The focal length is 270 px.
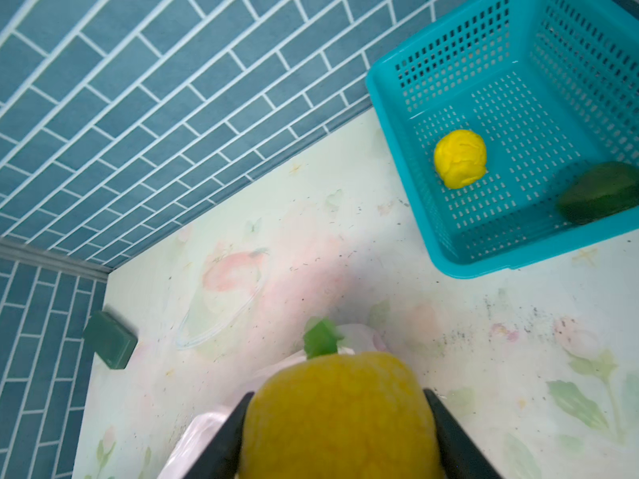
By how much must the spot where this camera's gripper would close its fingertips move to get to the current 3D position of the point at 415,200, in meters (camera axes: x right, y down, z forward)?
(0.108, -0.095, 0.215)

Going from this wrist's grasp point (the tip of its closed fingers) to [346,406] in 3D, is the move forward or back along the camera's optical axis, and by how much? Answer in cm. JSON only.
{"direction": "back", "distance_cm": 2.3}

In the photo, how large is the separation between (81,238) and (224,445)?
0.885m

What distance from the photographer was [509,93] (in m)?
0.409

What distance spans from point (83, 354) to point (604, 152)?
1.127 m

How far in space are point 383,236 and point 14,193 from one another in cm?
74.6

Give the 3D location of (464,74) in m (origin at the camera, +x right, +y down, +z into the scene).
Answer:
(0.237, -0.251, 0.433)

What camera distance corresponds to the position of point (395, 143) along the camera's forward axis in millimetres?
351

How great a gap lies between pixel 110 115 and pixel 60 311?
53.9 centimetres

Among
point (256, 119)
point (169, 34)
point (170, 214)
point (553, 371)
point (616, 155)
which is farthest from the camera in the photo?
point (170, 214)

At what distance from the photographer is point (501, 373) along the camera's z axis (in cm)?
29.0

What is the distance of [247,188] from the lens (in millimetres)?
646

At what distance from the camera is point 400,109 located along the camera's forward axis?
46.7 cm

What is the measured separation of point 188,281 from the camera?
63.2 centimetres

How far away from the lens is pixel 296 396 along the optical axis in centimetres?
7.4

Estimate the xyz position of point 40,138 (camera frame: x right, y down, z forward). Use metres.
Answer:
(-0.488, -0.166, 0.512)

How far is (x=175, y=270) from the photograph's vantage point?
673 millimetres

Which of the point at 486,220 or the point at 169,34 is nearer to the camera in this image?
the point at 486,220

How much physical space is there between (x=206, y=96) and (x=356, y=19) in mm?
284

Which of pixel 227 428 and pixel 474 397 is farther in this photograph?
pixel 474 397

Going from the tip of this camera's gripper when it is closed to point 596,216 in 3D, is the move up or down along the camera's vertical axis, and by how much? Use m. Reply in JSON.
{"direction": "up", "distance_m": 0.077}

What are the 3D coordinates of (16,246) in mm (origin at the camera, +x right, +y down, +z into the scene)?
(-729, 16, 699)

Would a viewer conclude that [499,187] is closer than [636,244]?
No

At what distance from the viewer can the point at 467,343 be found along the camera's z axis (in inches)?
12.50

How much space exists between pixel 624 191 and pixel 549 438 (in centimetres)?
24.6

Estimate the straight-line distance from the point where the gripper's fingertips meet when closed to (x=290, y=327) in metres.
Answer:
0.374

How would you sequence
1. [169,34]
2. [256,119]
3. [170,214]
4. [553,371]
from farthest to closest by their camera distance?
[170,214], [256,119], [169,34], [553,371]
